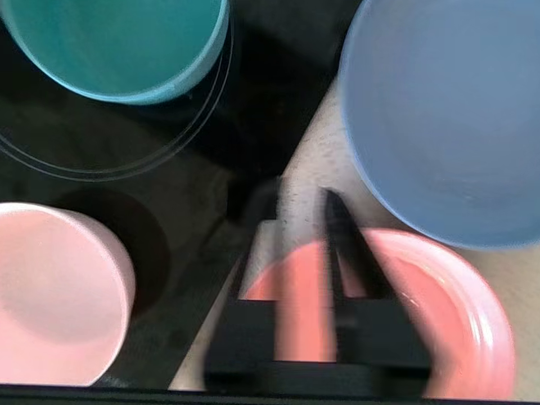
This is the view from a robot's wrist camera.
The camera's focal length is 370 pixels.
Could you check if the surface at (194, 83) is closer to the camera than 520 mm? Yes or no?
Yes
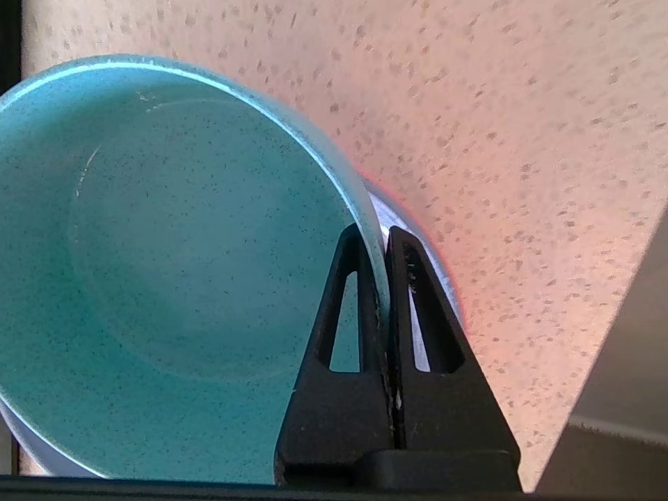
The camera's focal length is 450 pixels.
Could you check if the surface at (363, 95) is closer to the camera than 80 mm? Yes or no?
No
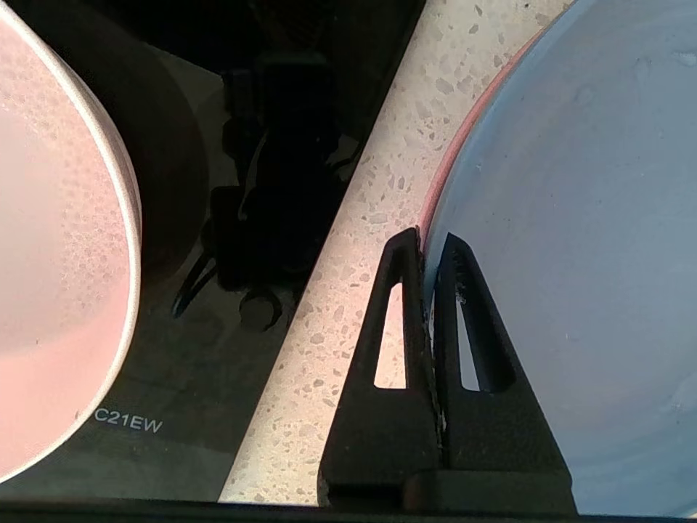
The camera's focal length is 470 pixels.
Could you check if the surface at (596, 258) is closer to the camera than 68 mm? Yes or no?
No
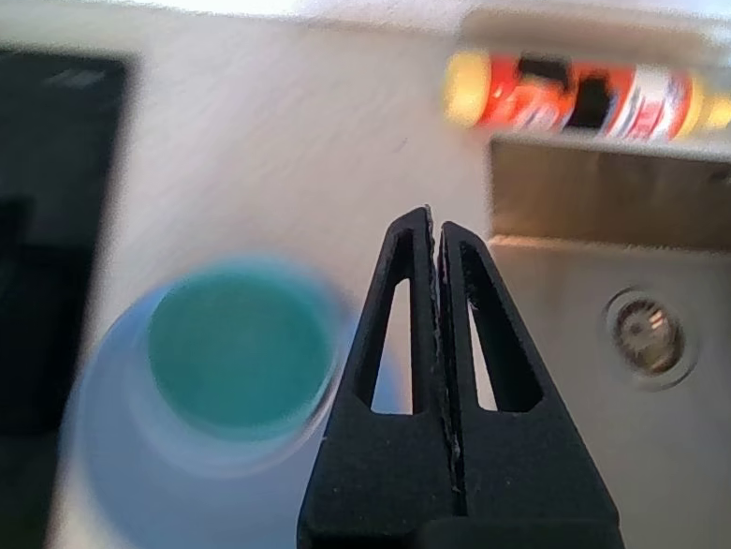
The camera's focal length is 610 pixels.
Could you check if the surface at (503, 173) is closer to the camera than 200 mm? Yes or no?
No
